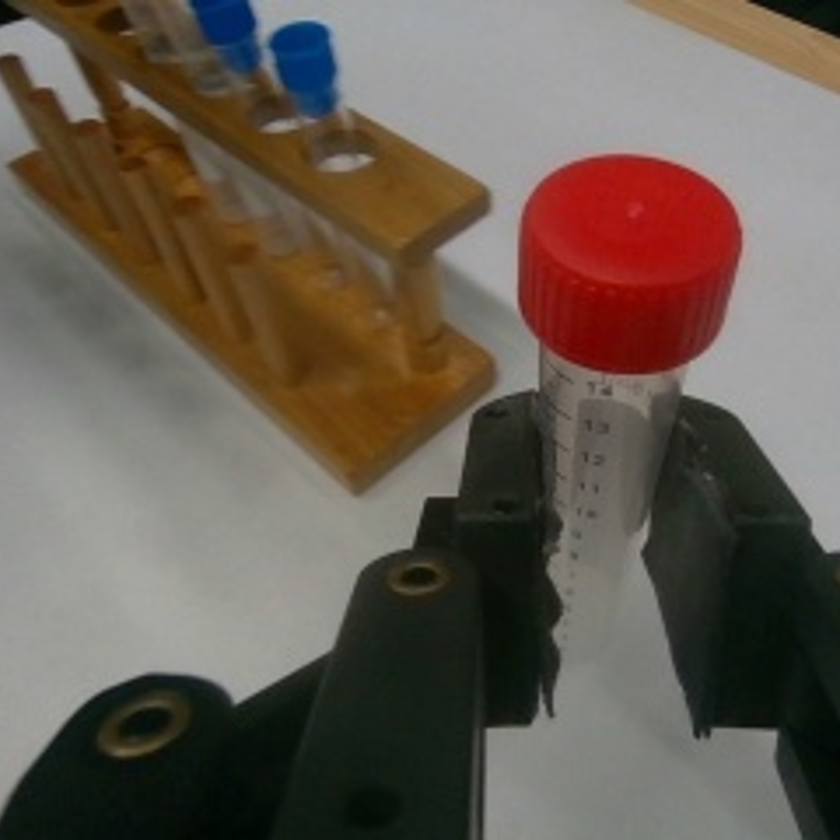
the red cap span across (mm): 15
farther from viewpoint the wooden tube rack vs the red cap: wooden tube rack
